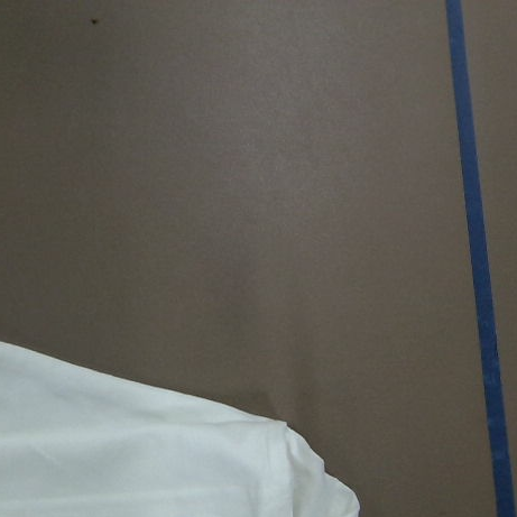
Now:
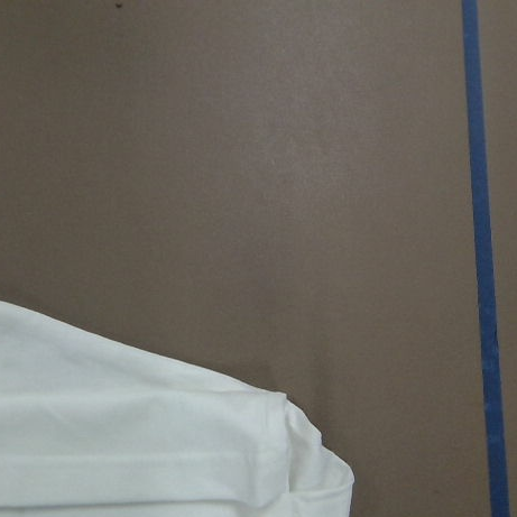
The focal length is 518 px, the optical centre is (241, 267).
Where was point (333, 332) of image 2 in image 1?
[331, 353]
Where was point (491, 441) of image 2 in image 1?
[496, 457]
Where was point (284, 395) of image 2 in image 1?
[284, 423]
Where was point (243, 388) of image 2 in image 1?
[241, 417]
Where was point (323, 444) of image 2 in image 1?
[326, 471]
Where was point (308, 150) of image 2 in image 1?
[298, 165]
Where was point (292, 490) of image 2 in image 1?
out of view
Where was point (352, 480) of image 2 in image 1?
[358, 507]
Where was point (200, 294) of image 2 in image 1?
[192, 320]
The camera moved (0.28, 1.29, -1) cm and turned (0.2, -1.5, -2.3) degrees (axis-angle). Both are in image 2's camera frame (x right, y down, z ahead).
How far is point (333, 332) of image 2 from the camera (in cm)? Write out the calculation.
In image 1: (331, 353)
Lens distortion: small
Corrected for the turn = (331, 353) rotated by (-0.2, 1.5, 2.3) degrees = (342, 359)
Parallax in y = 359 − 332 = 27 px
Pixels from centre = 359 − 267 = 92 px
Depth = (focal length × move down − pixels from centre × move ahead) ÷ parallax = (518 × 1.29 − 92 × (-1)) ÷ 27 = (668.22 − (-92)) ÷ 27 = 760.22 ÷ 27 = 28.2 cm
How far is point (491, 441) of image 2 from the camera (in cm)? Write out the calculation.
In image 1: (496, 457)
Lens distortion: small
Corrected for the turn = (496, 457) rotated by (-0.2, 1.5, 2.3) degrees = (505, 472)
Parallax in y = 472 − 441 = 31 px
Pixels from centre = 472 − 267 = 205 px
Depth = (focal length × move down − pixels from centre × move ahead) ÷ parallax = (518 × 1.29 − 205 × (-1)) ÷ 31 = (668.22 − (-205)) ÷ 31 = 873.22 ÷ 31 = 28.2 cm
